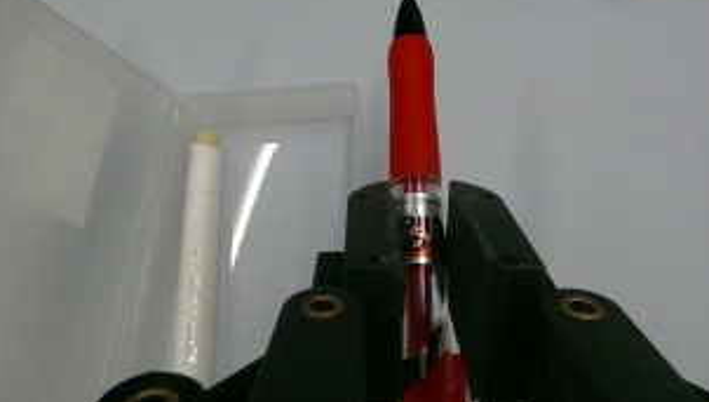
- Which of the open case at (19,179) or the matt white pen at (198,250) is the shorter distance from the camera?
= open case
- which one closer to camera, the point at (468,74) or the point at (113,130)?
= point at (113,130)
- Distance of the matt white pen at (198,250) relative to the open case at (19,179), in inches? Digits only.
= 2.2
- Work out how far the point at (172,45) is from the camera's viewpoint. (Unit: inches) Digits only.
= 9.7
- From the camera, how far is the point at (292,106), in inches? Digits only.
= 8.2
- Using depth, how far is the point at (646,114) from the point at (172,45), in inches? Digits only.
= 8.4
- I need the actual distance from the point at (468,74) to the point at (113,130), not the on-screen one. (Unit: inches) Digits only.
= 5.5
